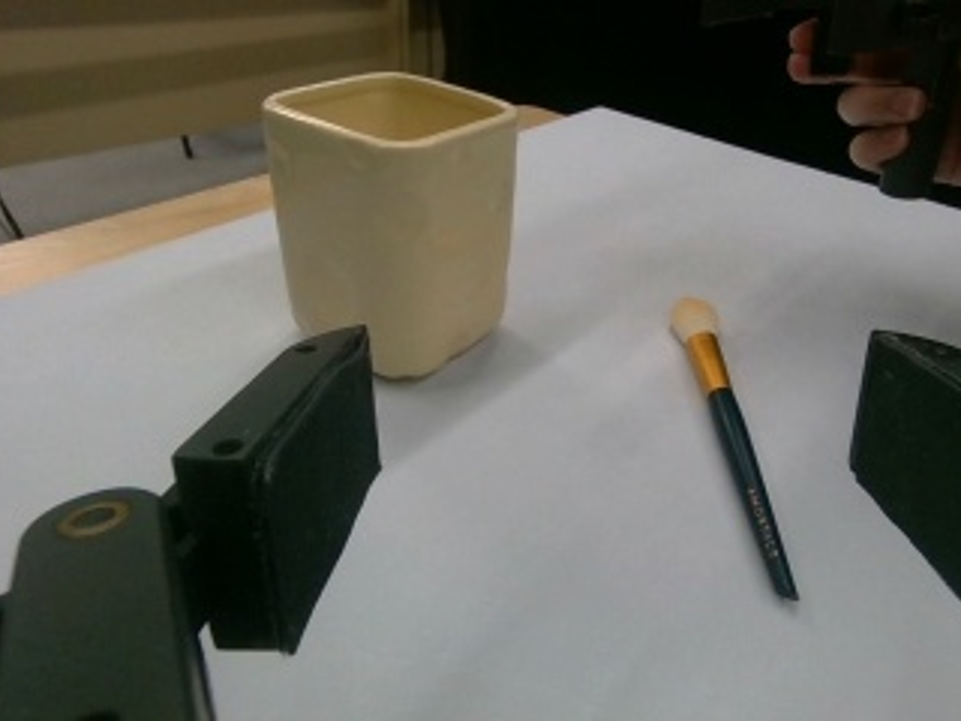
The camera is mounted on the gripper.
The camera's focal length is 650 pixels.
true width of the cup:
9.7 cm
approx. length of the cup:
14.1 cm
